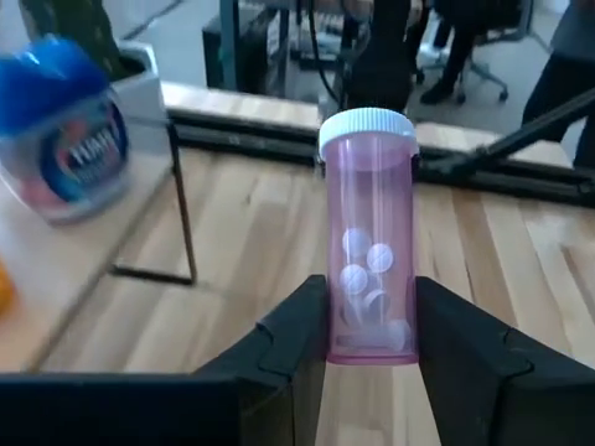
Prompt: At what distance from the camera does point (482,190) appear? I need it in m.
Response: 0.552 m

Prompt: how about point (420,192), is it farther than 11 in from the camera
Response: Yes

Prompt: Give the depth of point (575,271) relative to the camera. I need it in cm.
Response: 44.8 cm

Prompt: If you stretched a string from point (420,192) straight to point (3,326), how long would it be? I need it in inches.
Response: 18.5 in

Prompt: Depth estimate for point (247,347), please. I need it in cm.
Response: 6.7 cm

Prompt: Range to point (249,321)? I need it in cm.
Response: 38.5 cm

